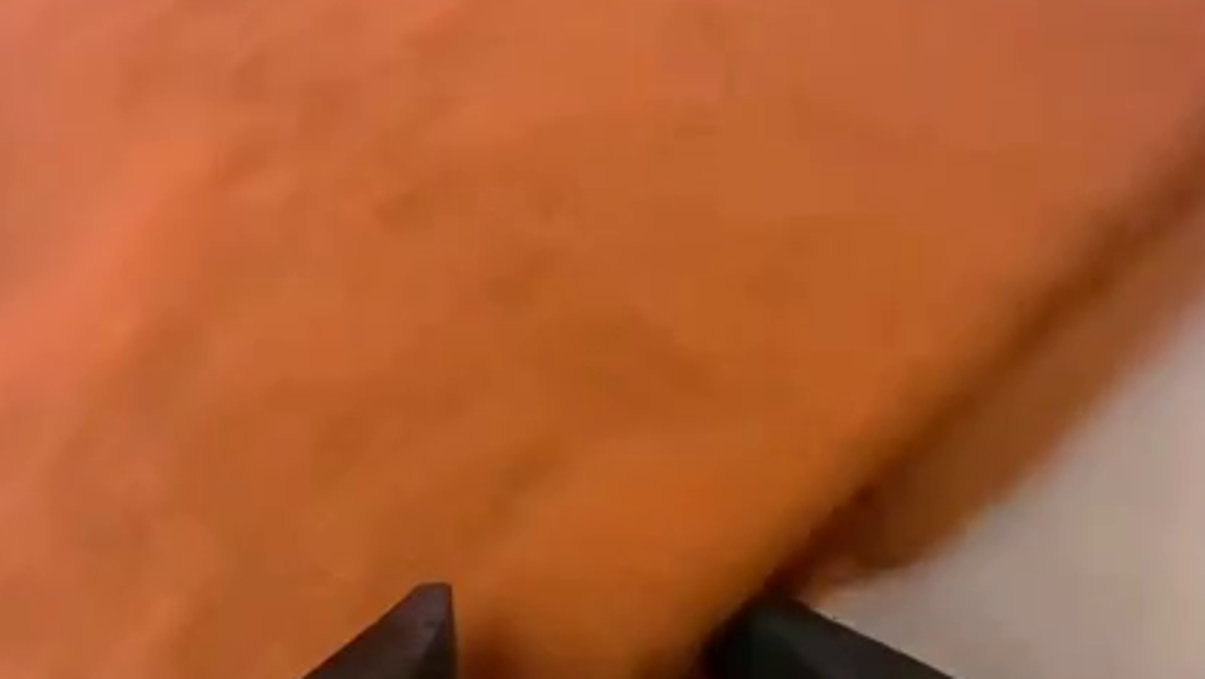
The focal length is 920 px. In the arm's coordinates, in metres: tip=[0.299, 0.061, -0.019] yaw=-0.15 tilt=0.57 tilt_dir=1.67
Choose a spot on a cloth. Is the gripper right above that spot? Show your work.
Cloth: at (186, 299)
Where the gripper would land: (584, 640)
Error right in the image: about -0.053 m
Error up in the image: about 0.047 m
Image right, in the arm's axes = (cos(yaw), sin(yaw)) = (cos(-0.15), sin(-0.15)) = (0.989, -0.149)
Image up, in the arm's axes = (-sin(yaw), cos(yaw)) = (0.149, 0.989)
Move = error right * image right + error up * image up = -0.053 * (0.989, -0.149) + 0.047 * (0.149, 0.989) = (-0.045, 0.054) m
New position = tip + move = (0.299, 0.061) + (-0.045, 0.054) = (0.254, 0.115) m
Distance to move = sqrt((-0.045)^2 + 0.054^2) = 0.070 m
Lined up (within 0.02 m)? 0.070 >= 0.02, so no
